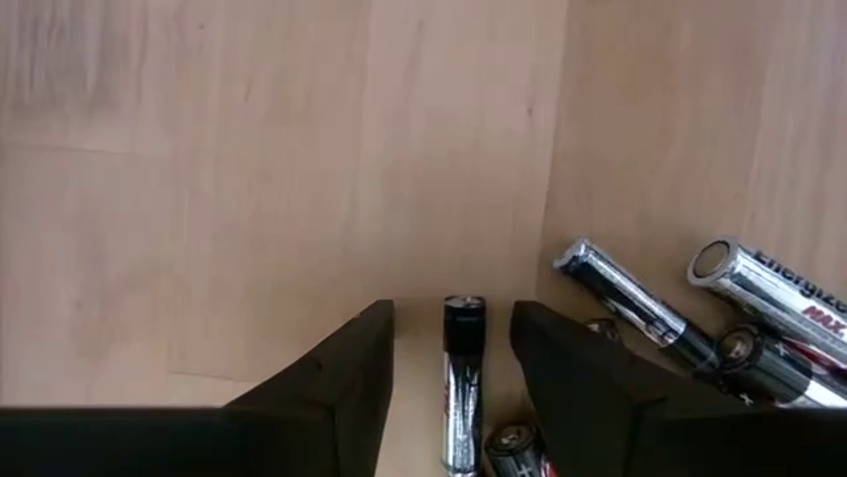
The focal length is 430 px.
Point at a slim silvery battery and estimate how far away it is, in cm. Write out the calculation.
Position in the image: (733, 270)
Endpoints: (764, 321), (795, 272)
Size in the image = sqrt((795 - 764)^2 + (321 - 272)^2) = 58 px
True size ≈ 1.2 cm
Depth = focal length * true size / size in the image = 430 * 1.2 / 58 = 8.9 cm
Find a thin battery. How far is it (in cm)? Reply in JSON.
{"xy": [463, 306], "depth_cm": 9.7}
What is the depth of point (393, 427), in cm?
10.4
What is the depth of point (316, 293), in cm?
10.1
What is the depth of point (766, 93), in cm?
9.0
